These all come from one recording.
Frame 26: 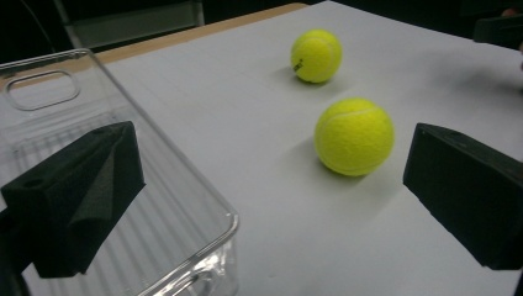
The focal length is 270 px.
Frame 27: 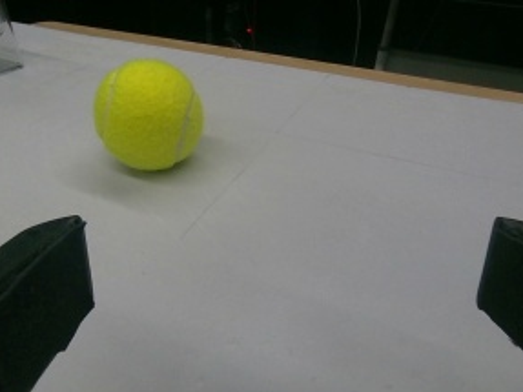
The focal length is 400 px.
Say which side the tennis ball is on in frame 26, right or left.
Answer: right
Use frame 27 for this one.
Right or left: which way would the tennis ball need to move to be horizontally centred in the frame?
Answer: right
